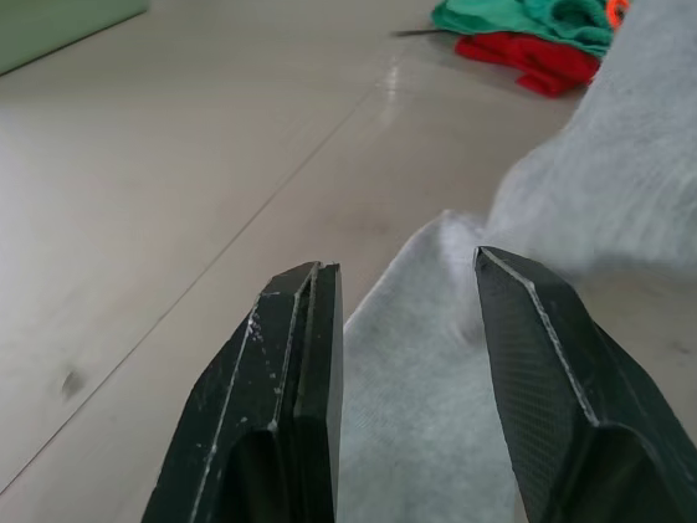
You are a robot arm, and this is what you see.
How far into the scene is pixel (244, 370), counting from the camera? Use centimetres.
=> 6.3
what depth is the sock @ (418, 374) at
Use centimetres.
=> 19.5
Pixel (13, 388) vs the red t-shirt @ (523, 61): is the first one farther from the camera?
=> no
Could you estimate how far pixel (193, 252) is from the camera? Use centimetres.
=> 25.6
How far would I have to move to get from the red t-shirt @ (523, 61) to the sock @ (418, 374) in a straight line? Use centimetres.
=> 29.9
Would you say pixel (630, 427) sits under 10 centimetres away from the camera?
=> yes
